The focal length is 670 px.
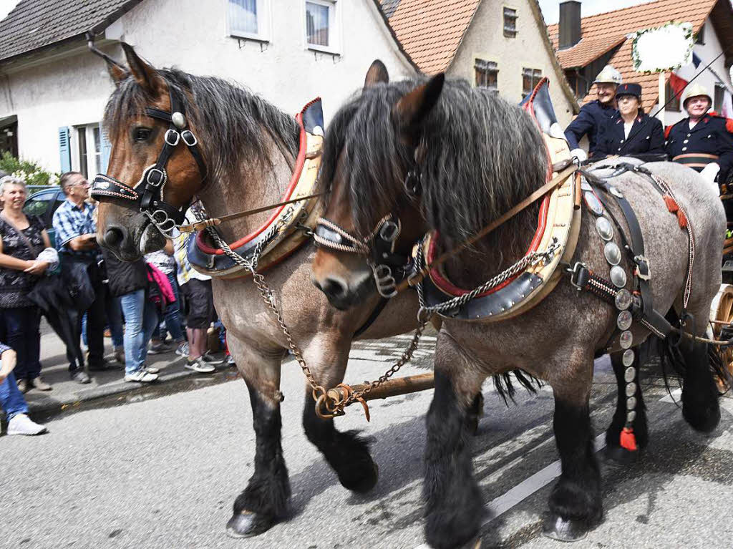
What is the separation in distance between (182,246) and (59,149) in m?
6.74

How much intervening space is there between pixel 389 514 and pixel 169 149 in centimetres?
182

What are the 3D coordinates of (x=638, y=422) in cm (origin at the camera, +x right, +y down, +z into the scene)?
(136, 74, 337)

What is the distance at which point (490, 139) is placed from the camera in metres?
2.10

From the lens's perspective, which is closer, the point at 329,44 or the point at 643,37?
the point at 643,37

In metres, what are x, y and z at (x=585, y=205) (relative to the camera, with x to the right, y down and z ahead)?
(0.81, -0.25, 2.49)

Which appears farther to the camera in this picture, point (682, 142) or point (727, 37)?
point (727, 37)

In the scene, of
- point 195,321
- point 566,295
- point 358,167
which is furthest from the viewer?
point 195,321

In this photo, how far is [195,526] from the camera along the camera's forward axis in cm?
300

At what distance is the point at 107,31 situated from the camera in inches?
365

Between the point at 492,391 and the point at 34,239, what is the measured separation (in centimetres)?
372

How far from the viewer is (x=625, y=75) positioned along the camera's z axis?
1956 cm

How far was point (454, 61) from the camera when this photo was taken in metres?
15.3

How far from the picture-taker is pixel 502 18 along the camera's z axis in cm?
1661

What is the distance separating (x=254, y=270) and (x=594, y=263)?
130 cm

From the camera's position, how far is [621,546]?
2576mm

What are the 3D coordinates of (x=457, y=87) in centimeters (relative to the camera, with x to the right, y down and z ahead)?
(30, -60, 218)

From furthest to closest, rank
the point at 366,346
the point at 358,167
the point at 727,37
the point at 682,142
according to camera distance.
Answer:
the point at 727,37, the point at 366,346, the point at 682,142, the point at 358,167

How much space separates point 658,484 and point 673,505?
0.22m

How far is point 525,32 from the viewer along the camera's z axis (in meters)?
17.2

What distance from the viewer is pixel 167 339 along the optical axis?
295 inches

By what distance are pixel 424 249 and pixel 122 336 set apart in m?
4.89

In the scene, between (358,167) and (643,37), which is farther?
(643,37)
